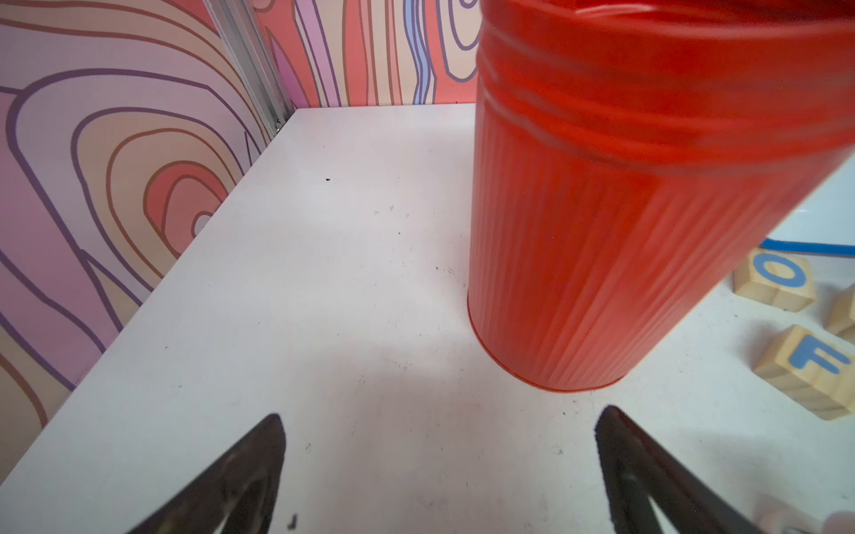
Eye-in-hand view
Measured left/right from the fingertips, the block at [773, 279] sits 0.20 metres right.
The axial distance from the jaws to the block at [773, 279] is 0.09 metres.
